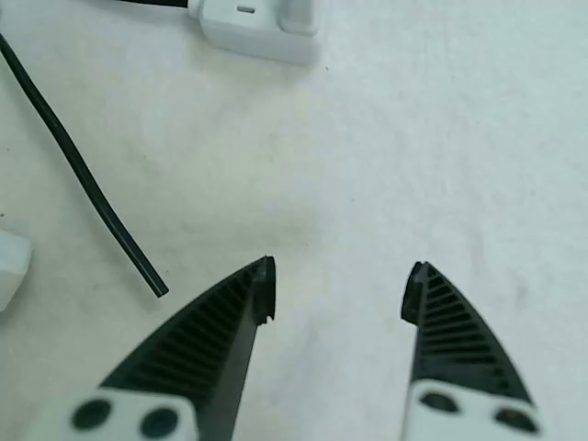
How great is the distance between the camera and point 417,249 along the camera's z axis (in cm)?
17.4

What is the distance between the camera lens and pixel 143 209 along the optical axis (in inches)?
6.87

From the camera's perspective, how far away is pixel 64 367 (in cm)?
17.0

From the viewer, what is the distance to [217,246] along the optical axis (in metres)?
0.174

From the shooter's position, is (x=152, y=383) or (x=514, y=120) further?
(x=514, y=120)

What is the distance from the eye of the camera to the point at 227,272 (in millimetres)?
173

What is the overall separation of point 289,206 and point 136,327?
0.081 m

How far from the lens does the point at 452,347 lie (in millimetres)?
94

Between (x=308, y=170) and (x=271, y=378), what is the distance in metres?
0.088

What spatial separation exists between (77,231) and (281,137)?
9.4cm

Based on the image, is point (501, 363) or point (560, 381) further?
point (560, 381)

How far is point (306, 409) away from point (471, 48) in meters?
0.168

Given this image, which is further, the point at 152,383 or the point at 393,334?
the point at 393,334

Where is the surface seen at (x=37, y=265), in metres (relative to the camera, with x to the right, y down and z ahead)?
(-0.110, 0.019, 0.173)

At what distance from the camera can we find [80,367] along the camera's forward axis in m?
0.170

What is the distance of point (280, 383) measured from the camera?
0.559ft

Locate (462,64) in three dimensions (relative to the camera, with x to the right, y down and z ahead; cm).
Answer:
(6.9, -6.7, 18.0)

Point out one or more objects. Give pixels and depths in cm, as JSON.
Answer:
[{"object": "white plug", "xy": [258, 28], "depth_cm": 16.9}]
